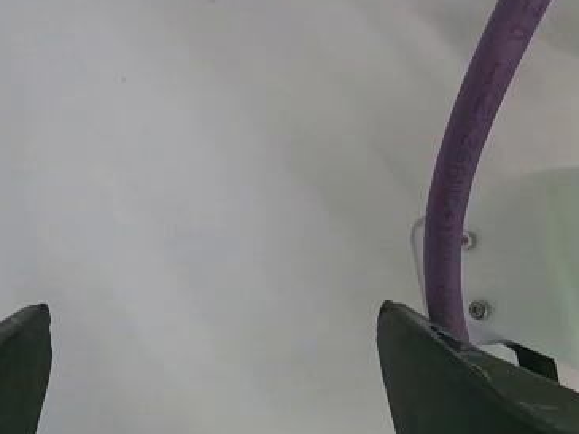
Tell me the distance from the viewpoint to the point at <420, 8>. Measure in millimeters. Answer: 505 mm.
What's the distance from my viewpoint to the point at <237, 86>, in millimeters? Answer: 523 mm.
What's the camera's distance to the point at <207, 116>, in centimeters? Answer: 52.4 cm.
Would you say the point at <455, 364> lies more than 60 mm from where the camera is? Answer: Yes.
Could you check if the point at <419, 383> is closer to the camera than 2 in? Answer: No.
